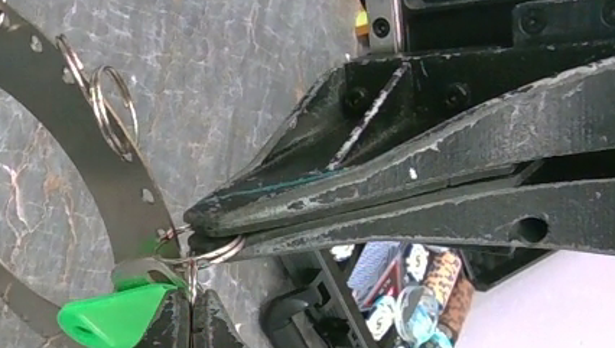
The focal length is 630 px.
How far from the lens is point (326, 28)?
657 mm

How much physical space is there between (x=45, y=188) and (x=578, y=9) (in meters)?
0.329

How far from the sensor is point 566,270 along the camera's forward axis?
0.805 meters

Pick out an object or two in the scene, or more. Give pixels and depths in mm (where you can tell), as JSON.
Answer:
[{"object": "keyring", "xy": [23, 57]}, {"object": "green key", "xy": [108, 316]}, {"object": "small split ring", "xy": [214, 253]}, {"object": "grey worktop", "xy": [240, 13], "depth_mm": 552}]

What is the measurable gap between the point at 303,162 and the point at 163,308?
6.0 cm

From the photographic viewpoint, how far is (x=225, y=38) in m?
0.537

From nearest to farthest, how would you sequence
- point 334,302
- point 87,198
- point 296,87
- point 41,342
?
point 41,342, point 87,198, point 334,302, point 296,87

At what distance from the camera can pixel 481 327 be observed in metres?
0.821

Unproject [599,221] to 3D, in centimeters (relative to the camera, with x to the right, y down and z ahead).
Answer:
(6.7, 1.2, 15.8)

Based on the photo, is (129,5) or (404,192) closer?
(404,192)

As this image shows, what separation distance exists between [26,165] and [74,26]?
104 millimetres

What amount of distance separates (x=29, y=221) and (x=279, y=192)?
0.290m

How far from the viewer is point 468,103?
0.179 m

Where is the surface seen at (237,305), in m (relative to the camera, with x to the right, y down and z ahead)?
(-0.061, 0.113, 0.529)

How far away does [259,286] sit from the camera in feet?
1.811

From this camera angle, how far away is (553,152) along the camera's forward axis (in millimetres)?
154

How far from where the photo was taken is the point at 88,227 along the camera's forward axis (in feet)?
1.362

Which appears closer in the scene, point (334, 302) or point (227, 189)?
point (227, 189)
